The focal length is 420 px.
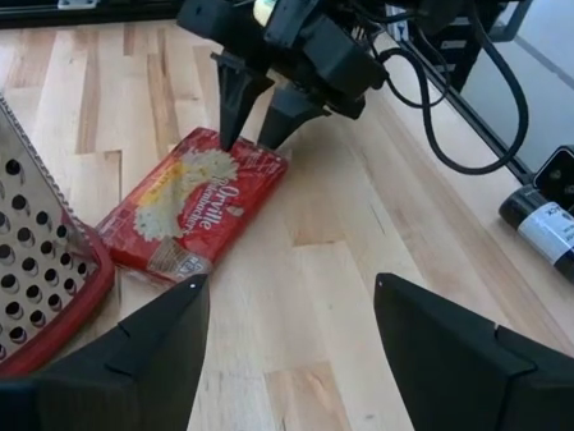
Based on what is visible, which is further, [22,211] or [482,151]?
[482,151]

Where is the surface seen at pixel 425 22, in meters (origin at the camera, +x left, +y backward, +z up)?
(-0.099, -0.307, 0.140)

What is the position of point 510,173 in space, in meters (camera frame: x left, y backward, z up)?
(-0.211, -0.407, 0.040)

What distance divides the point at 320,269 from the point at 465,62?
614 millimetres

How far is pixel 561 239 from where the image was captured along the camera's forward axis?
31.6 centimetres

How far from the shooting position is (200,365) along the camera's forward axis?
0.093 metres

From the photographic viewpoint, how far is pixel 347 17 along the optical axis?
1.094 feet

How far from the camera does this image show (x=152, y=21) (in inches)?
22.11

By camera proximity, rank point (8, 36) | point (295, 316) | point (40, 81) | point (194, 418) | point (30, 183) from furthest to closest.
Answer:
point (8, 36), point (40, 81), point (295, 316), point (194, 418), point (30, 183)

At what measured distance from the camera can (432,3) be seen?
29.1 centimetres

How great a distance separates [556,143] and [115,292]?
2226 mm

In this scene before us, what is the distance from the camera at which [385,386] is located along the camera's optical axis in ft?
0.849

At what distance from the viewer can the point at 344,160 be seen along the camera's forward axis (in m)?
0.400

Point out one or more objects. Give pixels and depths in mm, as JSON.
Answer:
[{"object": "packet", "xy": [191, 205], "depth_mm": 318}]

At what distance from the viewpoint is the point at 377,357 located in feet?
0.889

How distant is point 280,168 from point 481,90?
2.246 m

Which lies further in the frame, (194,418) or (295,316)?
(295,316)

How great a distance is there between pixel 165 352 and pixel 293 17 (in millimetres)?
298
